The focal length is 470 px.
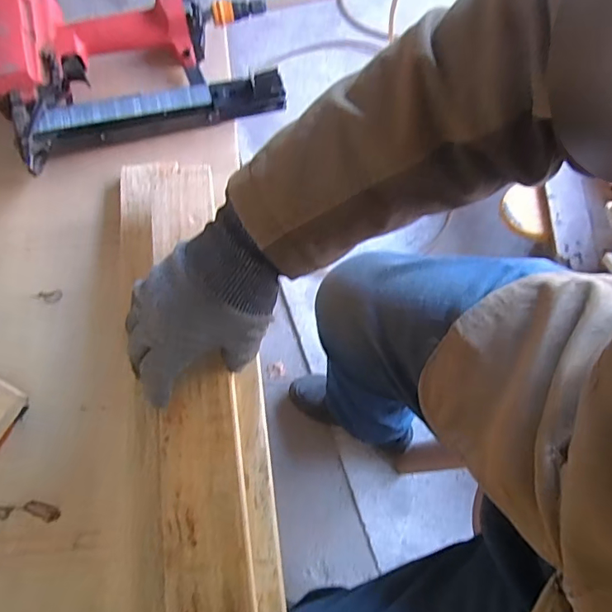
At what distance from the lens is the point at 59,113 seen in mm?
543

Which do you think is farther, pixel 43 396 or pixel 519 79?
pixel 43 396

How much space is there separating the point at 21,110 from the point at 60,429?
351 mm

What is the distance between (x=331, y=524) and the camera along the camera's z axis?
36.76 inches

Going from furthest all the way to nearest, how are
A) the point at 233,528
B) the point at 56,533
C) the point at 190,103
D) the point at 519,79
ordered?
1. the point at 190,103
2. the point at 56,533
3. the point at 233,528
4. the point at 519,79

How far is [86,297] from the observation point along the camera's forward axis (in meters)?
0.484

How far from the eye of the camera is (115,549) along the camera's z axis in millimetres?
379

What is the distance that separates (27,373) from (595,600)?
47.1 centimetres

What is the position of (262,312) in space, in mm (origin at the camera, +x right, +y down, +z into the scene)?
(-33, 7, 356)

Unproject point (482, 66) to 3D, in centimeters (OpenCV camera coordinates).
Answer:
(10.4, -13.9, 29.3)

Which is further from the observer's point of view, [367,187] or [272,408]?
[272,408]

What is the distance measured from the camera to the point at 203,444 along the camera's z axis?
36.9cm

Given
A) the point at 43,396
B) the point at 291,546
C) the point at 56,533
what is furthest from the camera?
the point at 291,546

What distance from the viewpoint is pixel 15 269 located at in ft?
1.622

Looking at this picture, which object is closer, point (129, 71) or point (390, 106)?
point (390, 106)

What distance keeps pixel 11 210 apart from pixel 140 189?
0.143 meters

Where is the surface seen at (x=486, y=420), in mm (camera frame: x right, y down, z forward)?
(171, 110, 440)

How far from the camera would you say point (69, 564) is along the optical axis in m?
0.376

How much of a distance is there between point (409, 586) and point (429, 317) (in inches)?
10.80

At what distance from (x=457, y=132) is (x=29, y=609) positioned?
0.479 metres

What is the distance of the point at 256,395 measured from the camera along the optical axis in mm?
420

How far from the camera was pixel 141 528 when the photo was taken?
1.262 ft

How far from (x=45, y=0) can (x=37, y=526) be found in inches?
22.77
